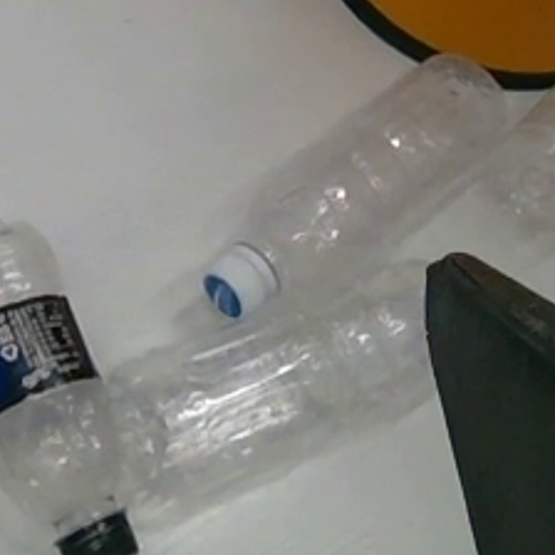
A vertical line sweeps across the photo from right to left. Which does it reach last, the white-capped bottle at (350,196) or the cap at (241,283)? the cap
If this photo were flipped upside down, would the white-capped bottle at (350,196) appear below the cap at (241,283)? yes
Scanning the photo from top to bottom, which of the cap at (241,283) or the white-capped bottle at (350,196) would you reach last? the cap
If I poke the left side of the white-capped bottle at (350,196), as seen in the image, does it move closer to the cap at (241,283)? no
